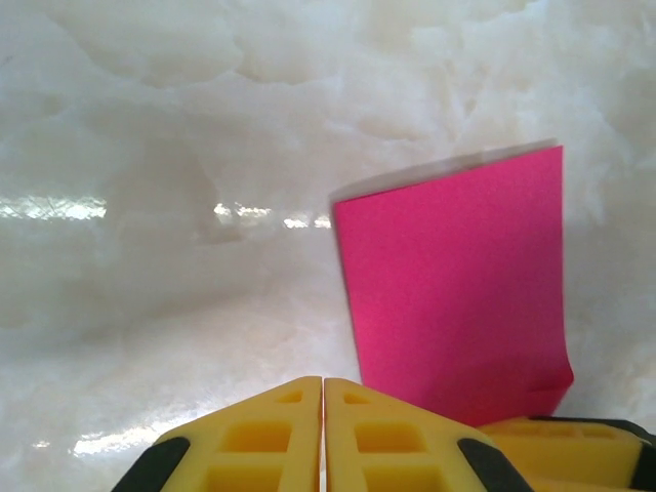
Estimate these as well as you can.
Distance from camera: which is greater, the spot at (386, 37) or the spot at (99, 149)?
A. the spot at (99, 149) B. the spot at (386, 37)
B
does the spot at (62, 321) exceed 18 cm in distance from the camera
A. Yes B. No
B
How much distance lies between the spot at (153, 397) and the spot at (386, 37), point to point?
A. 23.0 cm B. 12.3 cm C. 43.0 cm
B
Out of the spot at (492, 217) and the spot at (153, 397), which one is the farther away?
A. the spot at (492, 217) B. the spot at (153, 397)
A
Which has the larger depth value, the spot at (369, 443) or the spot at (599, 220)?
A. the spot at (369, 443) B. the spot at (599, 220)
B
